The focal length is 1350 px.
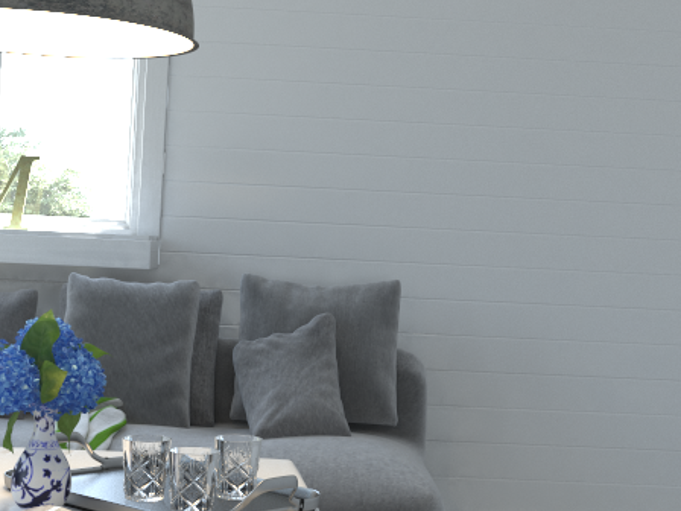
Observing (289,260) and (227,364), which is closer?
(227,364)

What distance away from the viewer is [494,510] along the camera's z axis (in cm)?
570

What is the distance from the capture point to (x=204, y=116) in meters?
5.66

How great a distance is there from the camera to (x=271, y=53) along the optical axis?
18.6ft

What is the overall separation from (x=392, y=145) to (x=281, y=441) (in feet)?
5.09

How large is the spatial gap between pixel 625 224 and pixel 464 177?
28.2 inches

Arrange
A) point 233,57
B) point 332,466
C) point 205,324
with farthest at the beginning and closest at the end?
point 233,57
point 205,324
point 332,466

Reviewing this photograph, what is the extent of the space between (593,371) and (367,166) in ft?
4.24

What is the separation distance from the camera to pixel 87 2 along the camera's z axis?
7.38ft

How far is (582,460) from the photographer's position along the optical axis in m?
5.71

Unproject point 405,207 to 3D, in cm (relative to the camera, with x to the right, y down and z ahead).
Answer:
(27, -20, 568)

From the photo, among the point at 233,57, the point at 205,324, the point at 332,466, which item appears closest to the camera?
the point at 332,466

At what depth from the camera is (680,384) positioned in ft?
18.7

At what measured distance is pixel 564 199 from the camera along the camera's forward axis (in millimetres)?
5697

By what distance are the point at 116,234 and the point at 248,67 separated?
91cm

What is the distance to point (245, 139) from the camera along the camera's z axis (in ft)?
18.6

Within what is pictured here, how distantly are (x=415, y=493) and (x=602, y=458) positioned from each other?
5.27 feet

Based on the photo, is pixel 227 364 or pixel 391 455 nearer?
pixel 391 455

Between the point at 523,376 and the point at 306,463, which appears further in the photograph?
the point at 523,376

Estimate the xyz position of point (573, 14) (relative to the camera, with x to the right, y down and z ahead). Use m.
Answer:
(0.99, -1.03, 5.69)

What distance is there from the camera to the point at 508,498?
5703mm

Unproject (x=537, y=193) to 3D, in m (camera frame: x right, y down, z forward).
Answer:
(0.84, -0.26, 5.69)

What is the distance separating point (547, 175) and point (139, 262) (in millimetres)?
1748
